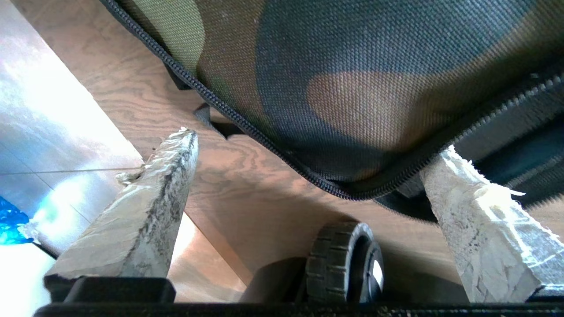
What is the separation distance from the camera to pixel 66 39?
0.395 meters

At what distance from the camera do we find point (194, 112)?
1.236 ft

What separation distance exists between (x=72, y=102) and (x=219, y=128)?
311 millimetres

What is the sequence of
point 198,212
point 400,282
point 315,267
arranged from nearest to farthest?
point 315,267, point 400,282, point 198,212

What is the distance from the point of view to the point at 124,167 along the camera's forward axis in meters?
0.568

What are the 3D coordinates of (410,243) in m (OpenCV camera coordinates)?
(0.172, 0.110, 0.380)

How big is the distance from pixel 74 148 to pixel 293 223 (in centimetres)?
50.0

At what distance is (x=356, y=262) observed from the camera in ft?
1.134

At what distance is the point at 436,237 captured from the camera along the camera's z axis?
351 mm

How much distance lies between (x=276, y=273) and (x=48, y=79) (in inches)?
20.03

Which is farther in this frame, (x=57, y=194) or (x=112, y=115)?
(x=57, y=194)

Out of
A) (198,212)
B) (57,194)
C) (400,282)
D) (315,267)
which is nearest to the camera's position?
(315,267)

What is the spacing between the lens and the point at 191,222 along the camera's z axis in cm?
63.0

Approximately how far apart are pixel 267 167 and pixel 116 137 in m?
0.307

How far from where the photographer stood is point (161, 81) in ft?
1.218

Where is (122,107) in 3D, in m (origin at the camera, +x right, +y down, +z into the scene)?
(-0.254, -0.087, 0.446)

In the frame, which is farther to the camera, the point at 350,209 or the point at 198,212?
the point at 198,212

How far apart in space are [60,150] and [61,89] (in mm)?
222

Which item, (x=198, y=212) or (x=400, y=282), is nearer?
(x=400, y=282)

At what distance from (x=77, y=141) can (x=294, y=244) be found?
483 millimetres

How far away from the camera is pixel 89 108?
19.07 inches

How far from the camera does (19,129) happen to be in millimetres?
661

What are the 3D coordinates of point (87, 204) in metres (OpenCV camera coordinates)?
(-0.564, 0.123, 0.812)
